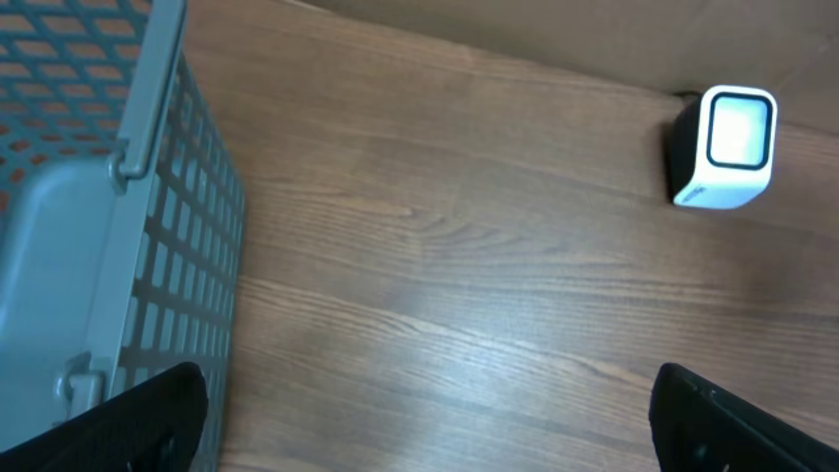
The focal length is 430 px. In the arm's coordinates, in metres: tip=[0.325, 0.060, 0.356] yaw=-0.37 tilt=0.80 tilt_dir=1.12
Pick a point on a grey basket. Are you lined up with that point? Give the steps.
Grey basket: at (123, 197)
Where the gripper would land, going straight down: (389, 386)
Offset right in the picture ≈ -0.138 m
Offset up in the picture ≈ 0.086 m
Picture right, in the arm's axes = (cos(yaw), sin(yaw)) = (cos(-0.37), sin(-0.37)) = (0.932, -0.362)
Picture up, in the arm's axes = (-sin(yaw), cos(yaw)) = (0.362, 0.932)
Move = offset right * picture right + offset up * picture up = -0.138 * (0.932, -0.362) + 0.086 * (0.362, 0.932) = (-0.097, 0.130) m
New position = tip + move = (0.325, 0.060) + (-0.097, 0.130) = (0.228, 0.190) m
Distance to move = sqrt((-0.097)^2 + 0.130^2) = 0.162 m
Lined up (within 0.02 m)? 0.162 >= 0.02, so no
